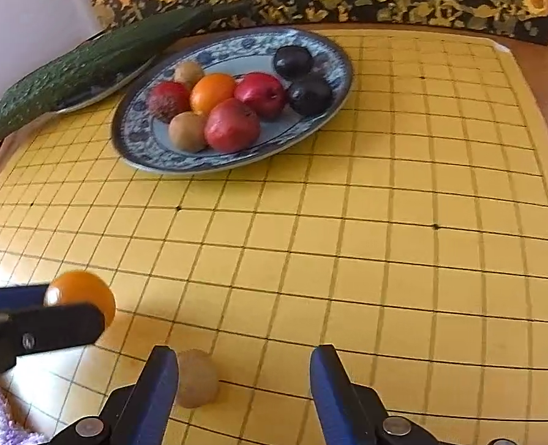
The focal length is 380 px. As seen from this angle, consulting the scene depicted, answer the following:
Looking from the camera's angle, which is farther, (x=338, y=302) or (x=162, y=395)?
(x=338, y=302)

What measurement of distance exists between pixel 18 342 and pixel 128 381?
0.221ft

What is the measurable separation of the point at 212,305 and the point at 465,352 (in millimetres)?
117

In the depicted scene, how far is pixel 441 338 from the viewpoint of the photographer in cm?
14.2

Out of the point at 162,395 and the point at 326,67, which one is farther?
the point at 326,67

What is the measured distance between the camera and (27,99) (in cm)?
28.7

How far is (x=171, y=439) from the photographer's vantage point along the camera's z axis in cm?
13.6

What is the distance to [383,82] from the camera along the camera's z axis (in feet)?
0.826

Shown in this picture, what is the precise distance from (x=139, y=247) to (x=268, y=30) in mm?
214

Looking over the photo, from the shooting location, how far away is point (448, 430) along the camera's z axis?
0.118m

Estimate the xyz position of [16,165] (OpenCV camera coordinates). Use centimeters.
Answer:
(-24.8, -6.2, 30.1)

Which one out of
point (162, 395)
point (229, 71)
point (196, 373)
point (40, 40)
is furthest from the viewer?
point (40, 40)

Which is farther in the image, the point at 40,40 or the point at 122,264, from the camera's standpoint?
the point at 40,40

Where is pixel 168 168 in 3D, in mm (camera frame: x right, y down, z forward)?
(-61, -32, 211)

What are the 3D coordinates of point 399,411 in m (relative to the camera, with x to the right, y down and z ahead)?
(0.050, 0.072, 0.128)

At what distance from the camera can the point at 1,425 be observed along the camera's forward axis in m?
0.134

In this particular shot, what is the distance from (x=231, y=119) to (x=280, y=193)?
0.050 meters

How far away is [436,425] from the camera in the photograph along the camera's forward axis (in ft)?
0.397

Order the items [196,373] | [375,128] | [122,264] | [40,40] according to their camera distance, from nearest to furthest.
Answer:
[196,373], [122,264], [375,128], [40,40]

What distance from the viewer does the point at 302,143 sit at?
0.744 feet

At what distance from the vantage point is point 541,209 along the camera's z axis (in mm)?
167

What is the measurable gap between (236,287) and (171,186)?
0.288ft
